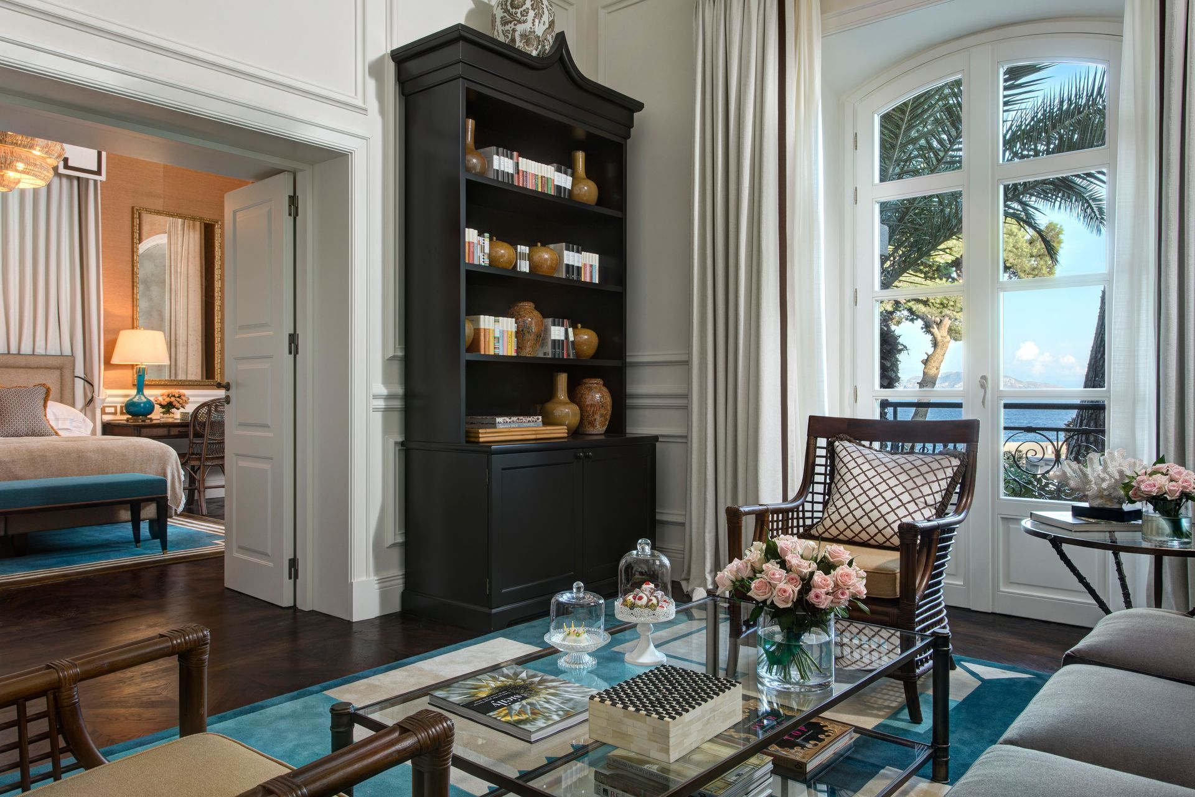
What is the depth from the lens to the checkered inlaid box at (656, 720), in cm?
144.6
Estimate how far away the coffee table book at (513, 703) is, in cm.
163.4
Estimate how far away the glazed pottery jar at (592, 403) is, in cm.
418.8
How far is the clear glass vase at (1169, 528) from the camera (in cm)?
240.2
